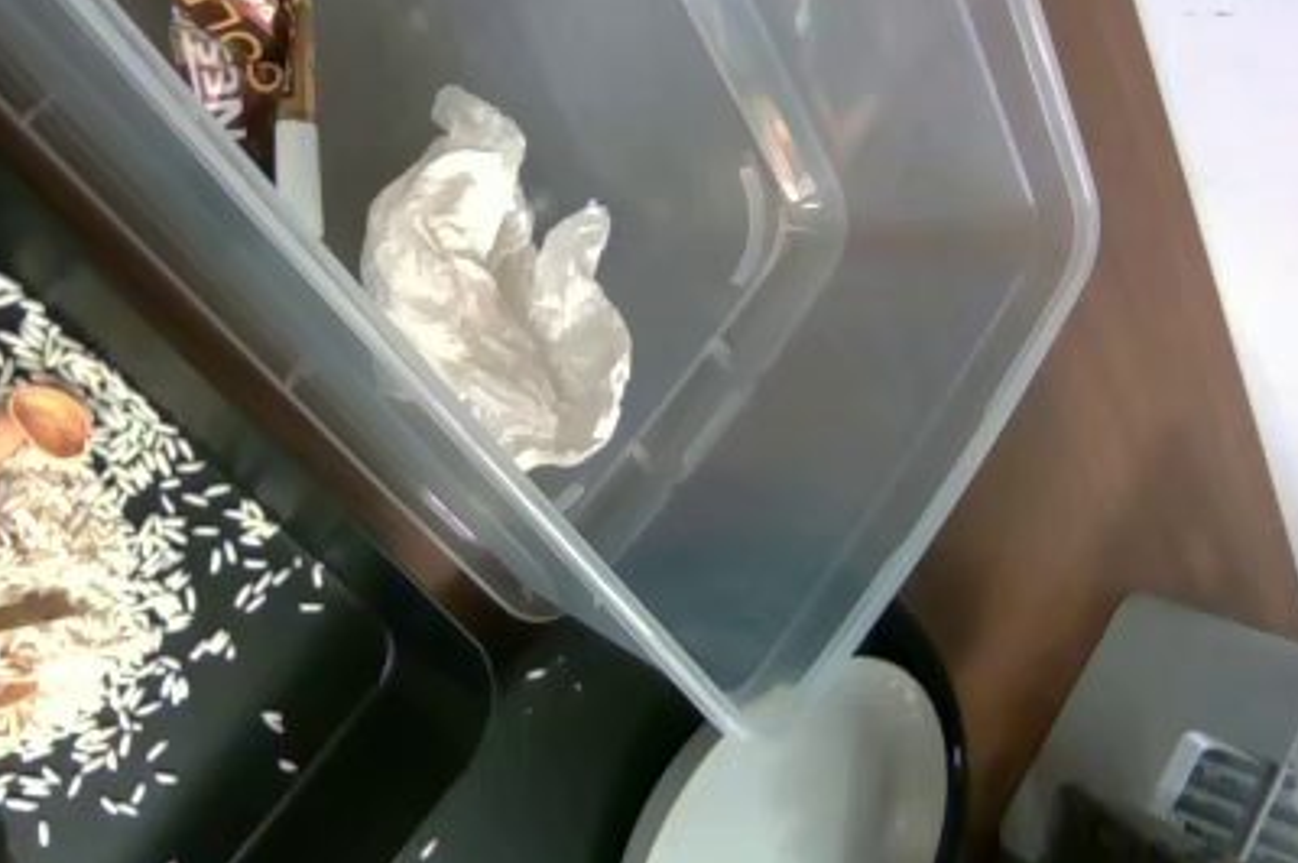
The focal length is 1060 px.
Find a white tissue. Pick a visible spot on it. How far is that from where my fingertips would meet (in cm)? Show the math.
Where the fingertips would meet: at (523, 845), depth ≈ 9.5 cm
White tissue: at (501, 306), depth ≈ 25.3 cm
Ahead = object depth − fingertip depth = 25.3 − 9.5 = 15.8 cm
Right of the fingertips ≈ -0.7 cm
Down from the fingertips ≈ -7.4 cm
Distance = √(ahead² + right² + down²) = √(15.8² + (-0.7)² + (-7.4)²) = 17.5 cm
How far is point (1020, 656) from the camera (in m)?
0.54
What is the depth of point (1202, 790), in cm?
52.4
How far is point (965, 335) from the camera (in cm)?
30.2
